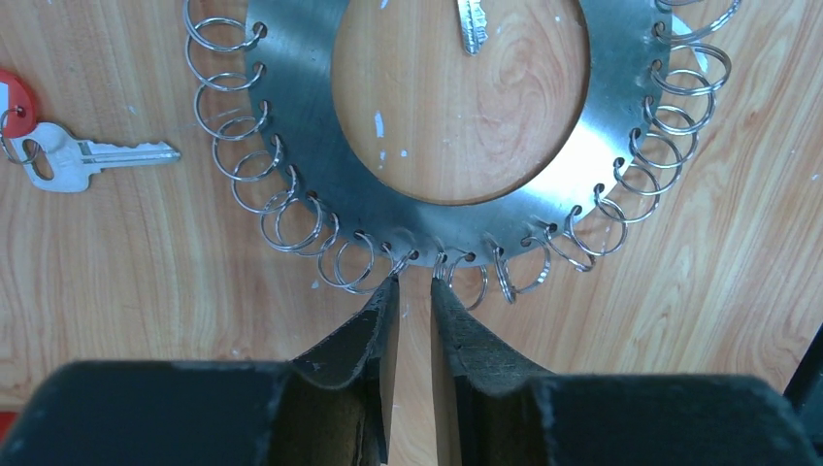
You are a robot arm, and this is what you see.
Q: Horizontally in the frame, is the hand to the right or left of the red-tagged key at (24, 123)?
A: Right.
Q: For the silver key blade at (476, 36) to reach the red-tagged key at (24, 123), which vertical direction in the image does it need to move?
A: Down.
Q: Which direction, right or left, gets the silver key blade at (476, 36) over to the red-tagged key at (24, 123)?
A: Left.
